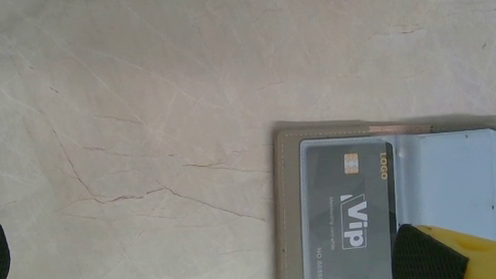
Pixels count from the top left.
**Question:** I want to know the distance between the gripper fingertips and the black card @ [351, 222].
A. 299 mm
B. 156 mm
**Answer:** B. 156 mm

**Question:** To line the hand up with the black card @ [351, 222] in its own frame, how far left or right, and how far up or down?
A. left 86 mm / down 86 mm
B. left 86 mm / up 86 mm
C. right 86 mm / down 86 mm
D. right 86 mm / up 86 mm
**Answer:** C. right 86 mm / down 86 mm

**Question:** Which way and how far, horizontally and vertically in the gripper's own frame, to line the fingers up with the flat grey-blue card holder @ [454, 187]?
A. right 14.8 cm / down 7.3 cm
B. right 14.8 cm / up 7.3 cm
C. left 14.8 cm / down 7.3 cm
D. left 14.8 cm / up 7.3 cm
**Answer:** A. right 14.8 cm / down 7.3 cm

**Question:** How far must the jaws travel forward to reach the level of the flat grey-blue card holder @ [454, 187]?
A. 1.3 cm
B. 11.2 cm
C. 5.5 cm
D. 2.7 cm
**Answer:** B. 11.2 cm

